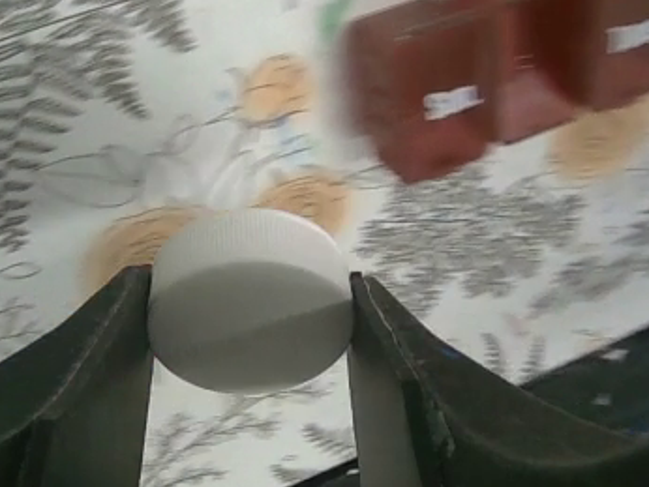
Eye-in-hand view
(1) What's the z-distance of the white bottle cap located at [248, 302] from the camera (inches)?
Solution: The white bottle cap located at [248, 302] has a depth from the camera of 5.1 in.
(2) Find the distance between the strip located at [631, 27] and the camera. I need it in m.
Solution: In this image, the depth of the strip located at [631, 27] is roughly 0.182 m.
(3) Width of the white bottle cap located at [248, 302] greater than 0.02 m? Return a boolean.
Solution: true
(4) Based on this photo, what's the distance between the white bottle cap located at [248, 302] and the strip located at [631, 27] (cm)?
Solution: A straight line from the white bottle cap located at [248, 302] to the strip located at [631, 27] would be 12.4 cm long.
